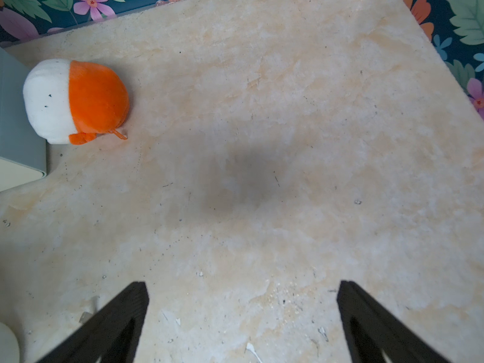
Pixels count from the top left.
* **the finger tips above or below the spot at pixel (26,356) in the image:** Above
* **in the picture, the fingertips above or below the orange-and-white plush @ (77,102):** Below
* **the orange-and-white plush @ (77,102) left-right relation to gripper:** Left
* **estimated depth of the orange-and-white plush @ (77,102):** 20.7 cm
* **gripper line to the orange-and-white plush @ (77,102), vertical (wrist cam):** 6.0 cm up
